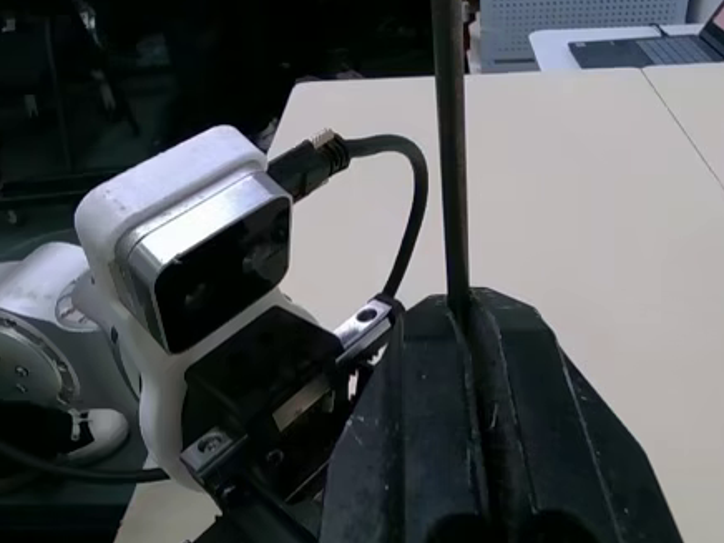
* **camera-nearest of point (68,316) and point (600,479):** Point (600,479).
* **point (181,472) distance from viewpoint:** 7.7 inches.
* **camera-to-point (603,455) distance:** 2.5 inches.
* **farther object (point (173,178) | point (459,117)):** Point (173,178).
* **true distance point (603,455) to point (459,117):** 1.7 inches.
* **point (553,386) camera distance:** 2.7 inches.
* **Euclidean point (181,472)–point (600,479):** 6.2 inches.
